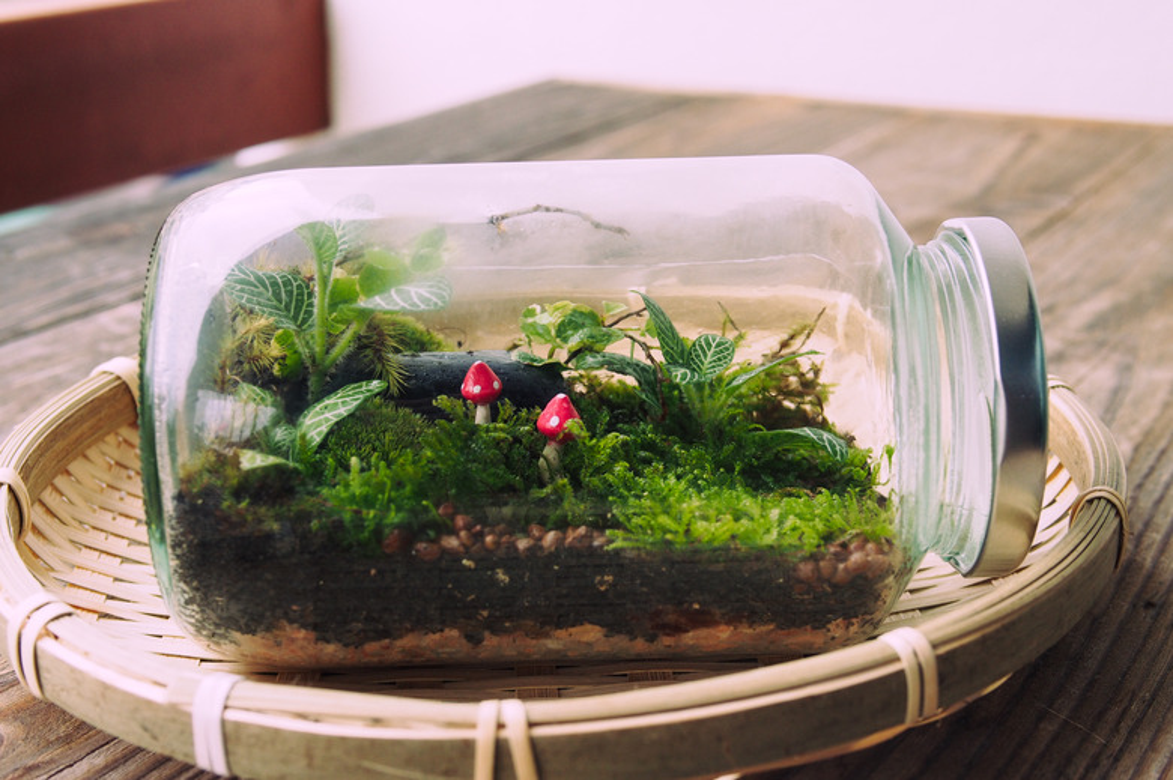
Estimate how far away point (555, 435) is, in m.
0.284
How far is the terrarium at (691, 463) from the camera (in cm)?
28.2
